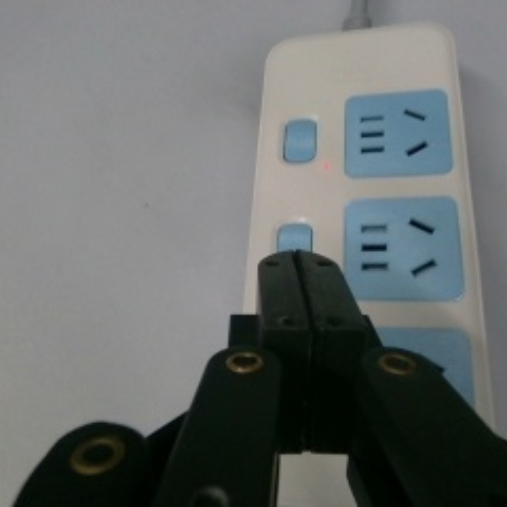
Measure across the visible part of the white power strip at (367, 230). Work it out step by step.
Actual size ≈ 6.9 cm
Edges: (249, 242), (472, 220)
Size in the image = √((472 - 249)² + (242 - 220)²) = 224 px
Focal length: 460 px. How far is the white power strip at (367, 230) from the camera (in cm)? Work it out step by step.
Distance = focal length × actual size / size in the image = 460 × 6.9 / 224 = 14.2 cm
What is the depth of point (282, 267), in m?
0.095
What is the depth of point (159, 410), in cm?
16.8
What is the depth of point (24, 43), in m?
0.270
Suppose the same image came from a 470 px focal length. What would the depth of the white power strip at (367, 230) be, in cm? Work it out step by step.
Distance = focal length × actual size / size in the image = 470 × 6.9 / 224 = 14.5 cm
